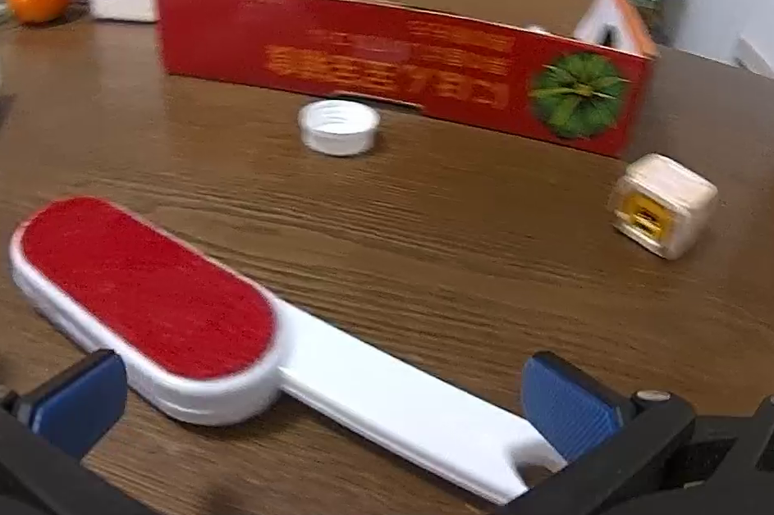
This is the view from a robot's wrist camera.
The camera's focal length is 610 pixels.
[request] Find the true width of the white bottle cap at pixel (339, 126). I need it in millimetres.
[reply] 44 mm wide.
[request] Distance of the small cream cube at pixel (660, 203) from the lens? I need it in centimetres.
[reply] About 26.9 cm from the camera.
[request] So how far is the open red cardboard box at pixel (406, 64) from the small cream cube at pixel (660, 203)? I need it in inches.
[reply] Straight line: 6.8 in.
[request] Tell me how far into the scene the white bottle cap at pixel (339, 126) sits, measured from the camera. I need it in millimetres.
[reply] 339 mm from the camera.
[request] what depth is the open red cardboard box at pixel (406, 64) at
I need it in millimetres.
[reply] Close to 367 mm.
